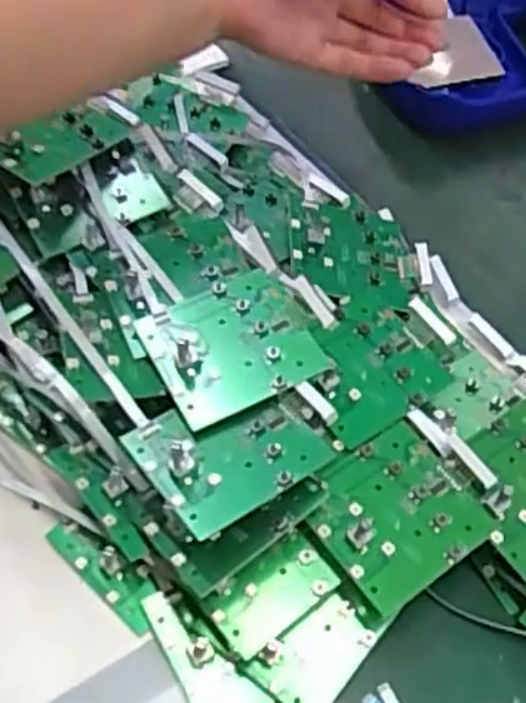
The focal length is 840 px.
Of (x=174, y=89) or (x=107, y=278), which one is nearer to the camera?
(x=107, y=278)

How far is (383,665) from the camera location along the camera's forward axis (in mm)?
396

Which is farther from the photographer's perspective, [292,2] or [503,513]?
[292,2]

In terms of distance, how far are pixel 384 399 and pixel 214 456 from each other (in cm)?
10.9

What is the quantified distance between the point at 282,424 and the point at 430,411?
90mm

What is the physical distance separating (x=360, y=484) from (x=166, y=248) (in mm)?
177

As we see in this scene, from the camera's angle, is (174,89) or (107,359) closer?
(107,359)

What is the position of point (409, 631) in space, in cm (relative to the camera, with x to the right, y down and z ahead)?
(7.4, 14.1, 41.3)

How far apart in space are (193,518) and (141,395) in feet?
0.260

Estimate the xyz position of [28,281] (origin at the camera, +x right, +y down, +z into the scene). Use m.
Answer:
(-0.136, -0.040, 0.493)

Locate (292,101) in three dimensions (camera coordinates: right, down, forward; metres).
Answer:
(0.024, -0.199, 0.697)

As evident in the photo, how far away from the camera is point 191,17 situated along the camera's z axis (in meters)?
0.436

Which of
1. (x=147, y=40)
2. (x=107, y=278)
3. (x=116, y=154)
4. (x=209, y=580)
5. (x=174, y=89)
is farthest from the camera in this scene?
(x=174, y=89)

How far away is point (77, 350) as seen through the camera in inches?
17.53

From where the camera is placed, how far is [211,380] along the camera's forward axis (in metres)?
0.439

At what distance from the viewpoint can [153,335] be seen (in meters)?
0.454

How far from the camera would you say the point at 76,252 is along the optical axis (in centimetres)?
49.3

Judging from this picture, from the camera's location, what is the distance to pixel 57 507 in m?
0.447

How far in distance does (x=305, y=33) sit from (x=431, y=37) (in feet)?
0.231

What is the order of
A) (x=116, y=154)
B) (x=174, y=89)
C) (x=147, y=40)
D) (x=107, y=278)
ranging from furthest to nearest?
(x=174, y=89) → (x=116, y=154) → (x=107, y=278) → (x=147, y=40)

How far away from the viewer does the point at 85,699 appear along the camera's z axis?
39.5 centimetres

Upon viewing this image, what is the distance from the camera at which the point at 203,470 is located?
40.5 centimetres

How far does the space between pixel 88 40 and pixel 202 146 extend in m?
0.178
